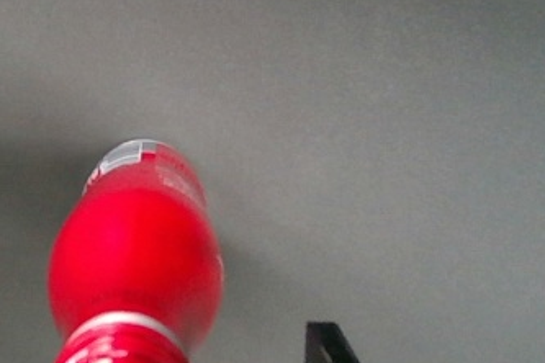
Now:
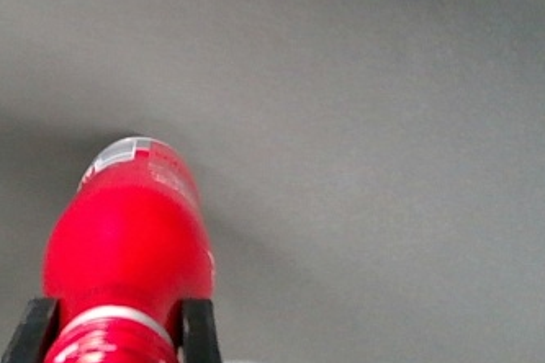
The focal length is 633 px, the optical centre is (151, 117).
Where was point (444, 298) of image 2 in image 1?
[421, 290]
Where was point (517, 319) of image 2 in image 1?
[499, 310]
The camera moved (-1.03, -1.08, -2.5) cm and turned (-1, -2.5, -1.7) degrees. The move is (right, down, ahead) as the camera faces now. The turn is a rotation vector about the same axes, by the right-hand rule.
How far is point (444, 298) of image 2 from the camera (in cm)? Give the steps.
In image 1: (421, 290)
Lens distortion: small
With the camera's turn undone = (421, 290) rotated by (1, 2.5, 1.7) degrees = (448, 290)
Shift in y = 290 - 298 = -8 px, too small to triangulate
Estimated depth ≈ 30.5 cm
